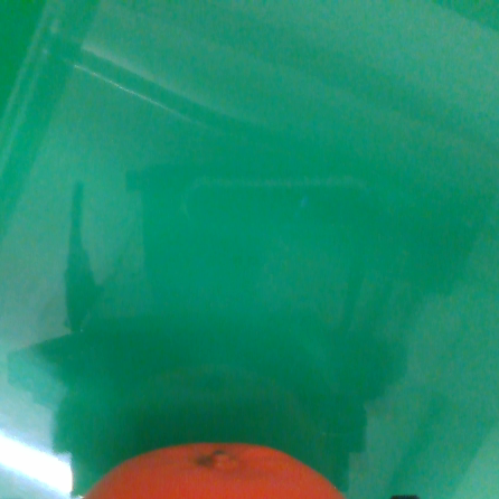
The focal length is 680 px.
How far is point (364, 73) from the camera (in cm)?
16.6
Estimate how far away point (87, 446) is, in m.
0.17
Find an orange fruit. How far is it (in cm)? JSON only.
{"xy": [194, 489], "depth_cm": 13.0}
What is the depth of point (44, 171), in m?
0.17
